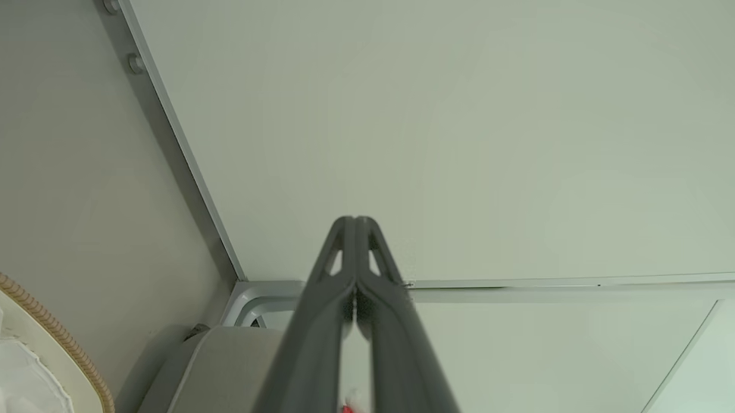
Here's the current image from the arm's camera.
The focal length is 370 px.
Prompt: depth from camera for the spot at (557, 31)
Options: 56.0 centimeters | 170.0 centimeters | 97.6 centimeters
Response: 56.0 centimeters

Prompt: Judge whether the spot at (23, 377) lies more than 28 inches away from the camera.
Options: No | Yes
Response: No

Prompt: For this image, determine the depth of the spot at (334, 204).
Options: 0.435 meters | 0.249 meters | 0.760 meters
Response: 0.760 meters

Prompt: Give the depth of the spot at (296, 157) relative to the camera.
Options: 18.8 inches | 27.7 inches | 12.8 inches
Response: 27.7 inches

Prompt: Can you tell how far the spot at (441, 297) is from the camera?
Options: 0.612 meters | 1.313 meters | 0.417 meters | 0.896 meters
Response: 0.896 meters

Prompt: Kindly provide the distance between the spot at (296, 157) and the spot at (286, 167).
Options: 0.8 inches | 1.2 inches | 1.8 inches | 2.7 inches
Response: 1.2 inches

